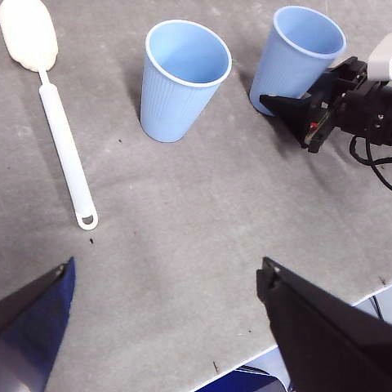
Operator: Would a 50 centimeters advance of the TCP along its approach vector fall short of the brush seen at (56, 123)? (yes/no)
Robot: No
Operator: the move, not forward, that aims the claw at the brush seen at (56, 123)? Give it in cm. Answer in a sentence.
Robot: The in-plane displacement between the gripper axis and the brush seen at (56, 123) amounts to 11.3 centimeters to the left and 0.9 centimeters up.
